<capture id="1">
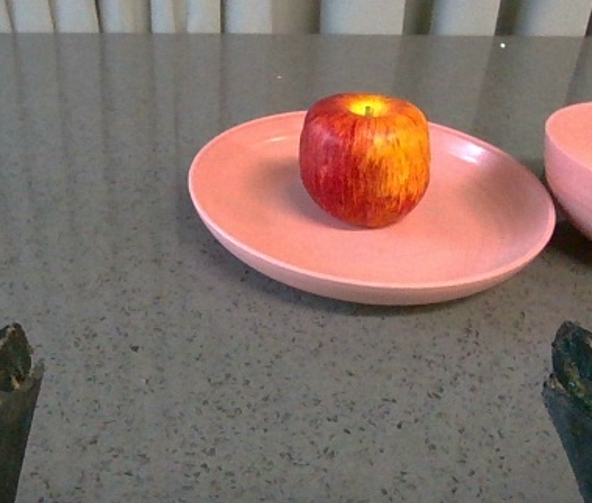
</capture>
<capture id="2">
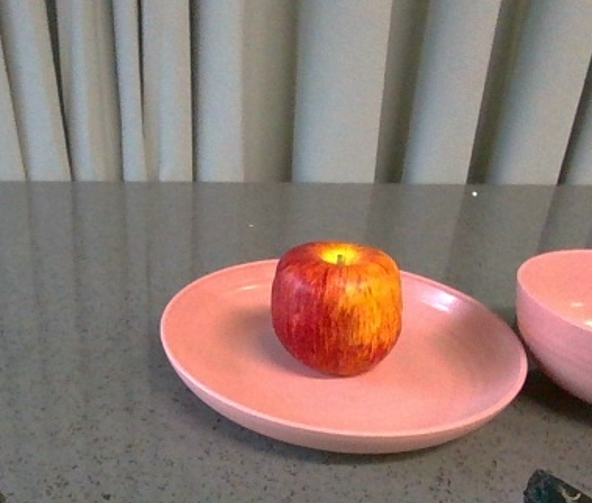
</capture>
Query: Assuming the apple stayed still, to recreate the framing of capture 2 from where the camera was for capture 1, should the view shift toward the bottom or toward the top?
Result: toward the top
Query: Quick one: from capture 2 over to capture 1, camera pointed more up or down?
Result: down
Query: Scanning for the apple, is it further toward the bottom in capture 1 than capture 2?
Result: no
